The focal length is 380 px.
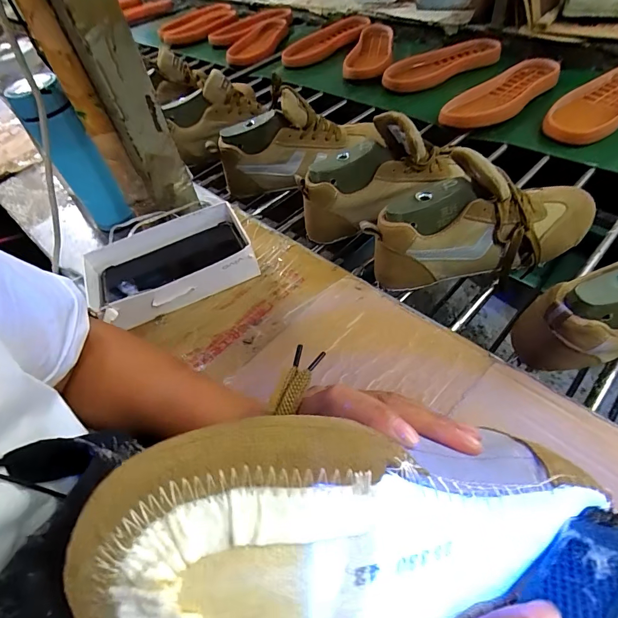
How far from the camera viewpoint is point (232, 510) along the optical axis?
0.419 feet

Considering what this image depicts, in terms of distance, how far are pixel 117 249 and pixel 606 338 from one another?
52.4 cm

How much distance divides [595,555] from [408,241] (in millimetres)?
306

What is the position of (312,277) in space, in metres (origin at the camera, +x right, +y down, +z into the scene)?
(0.004, -0.038, 0.465)

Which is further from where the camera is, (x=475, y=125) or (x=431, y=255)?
(x=475, y=125)

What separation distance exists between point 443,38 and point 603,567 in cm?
118.7

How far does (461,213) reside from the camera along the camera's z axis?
0.420 metres

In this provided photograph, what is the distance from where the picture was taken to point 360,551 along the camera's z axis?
0.142 meters

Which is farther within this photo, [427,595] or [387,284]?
[387,284]

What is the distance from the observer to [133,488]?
124 millimetres

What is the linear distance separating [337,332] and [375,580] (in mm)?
269

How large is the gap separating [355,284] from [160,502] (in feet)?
1.139

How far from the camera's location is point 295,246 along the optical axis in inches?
19.81

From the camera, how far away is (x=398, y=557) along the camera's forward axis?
15.0cm

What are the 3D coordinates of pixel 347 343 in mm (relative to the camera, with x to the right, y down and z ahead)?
(40, 35, 392)

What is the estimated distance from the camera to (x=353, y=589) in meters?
0.142

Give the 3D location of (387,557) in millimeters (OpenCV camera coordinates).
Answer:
(30, 96, 147)

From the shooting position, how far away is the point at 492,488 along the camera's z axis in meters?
0.182

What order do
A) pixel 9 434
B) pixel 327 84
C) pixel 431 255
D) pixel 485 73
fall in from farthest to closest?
pixel 327 84 > pixel 485 73 > pixel 431 255 > pixel 9 434

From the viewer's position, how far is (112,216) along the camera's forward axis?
0.547 metres

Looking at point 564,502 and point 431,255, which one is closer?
point 564,502

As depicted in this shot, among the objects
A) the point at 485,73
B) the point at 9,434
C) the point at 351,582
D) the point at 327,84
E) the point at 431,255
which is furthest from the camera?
the point at 327,84

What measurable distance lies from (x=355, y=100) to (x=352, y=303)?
0.624 metres
